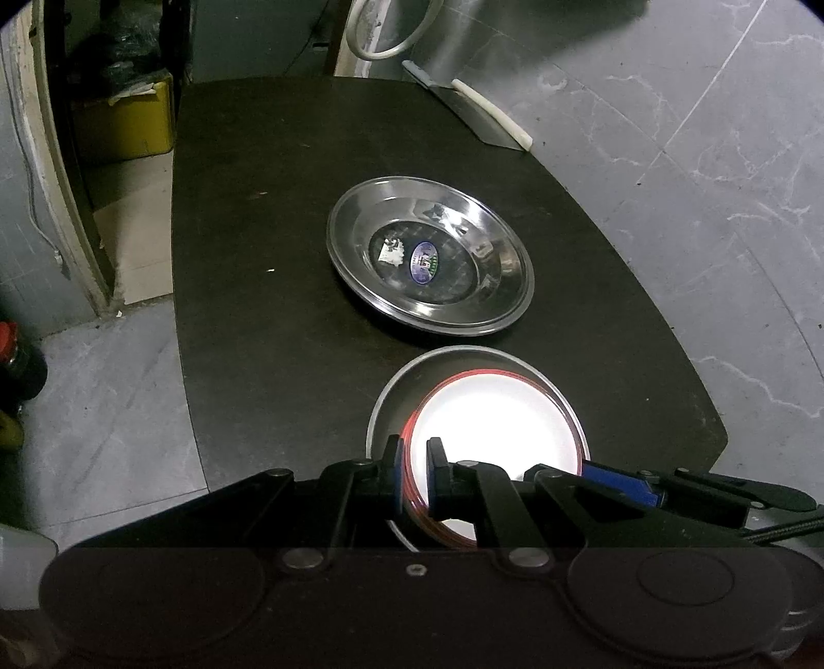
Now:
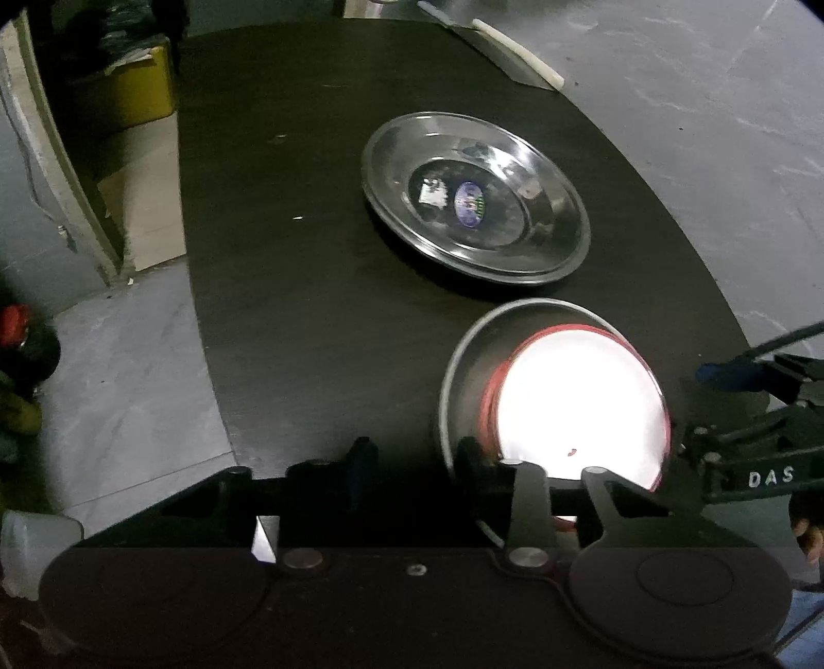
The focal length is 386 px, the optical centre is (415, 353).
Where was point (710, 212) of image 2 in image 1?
[666, 263]
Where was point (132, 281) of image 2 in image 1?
[120, 313]
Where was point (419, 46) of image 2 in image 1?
[397, 106]
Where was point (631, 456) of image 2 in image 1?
hidden
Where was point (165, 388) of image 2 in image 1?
[145, 421]
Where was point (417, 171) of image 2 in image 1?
[378, 232]
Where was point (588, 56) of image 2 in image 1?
[555, 115]
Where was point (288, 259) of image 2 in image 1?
[258, 306]
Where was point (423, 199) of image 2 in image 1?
[381, 258]
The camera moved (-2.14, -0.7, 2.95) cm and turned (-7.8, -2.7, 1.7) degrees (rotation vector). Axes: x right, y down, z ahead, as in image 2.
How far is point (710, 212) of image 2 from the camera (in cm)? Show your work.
In image 1: (666, 263)
Lens distortion: too large to triangulate
Depth ≈ 31.8 cm
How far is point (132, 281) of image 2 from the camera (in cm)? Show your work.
In image 1: (120, 313)
Lens distortion: too large to triangulate
Depth ≈ 91.6 cm
